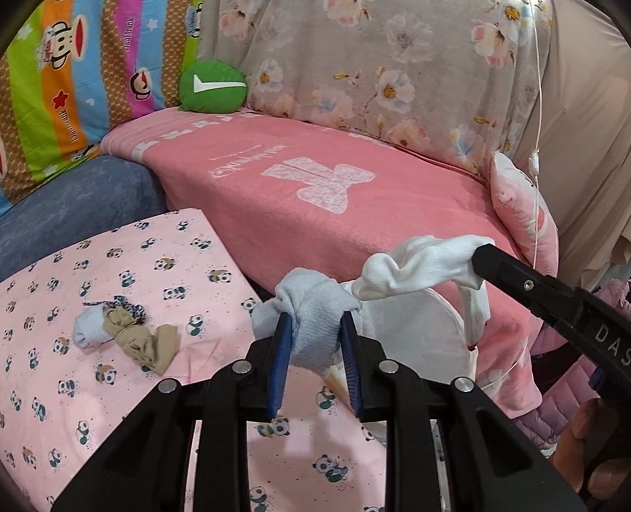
**Question:** I wonder if the tan stocking near x=145, y=344 is further away from the camera than the surface at x=499, y=365. Answer yes or no.
**Answer:** No

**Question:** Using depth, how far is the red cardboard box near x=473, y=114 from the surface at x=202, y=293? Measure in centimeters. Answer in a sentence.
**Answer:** This image doesn't seem to have a red cardboard box in it.

**Question:** the depth at the surface at x=307, y=280? Measure in centimeters. Tell me briefly.
**Answer:** It's roughly 12.8 centimetres from the lens.

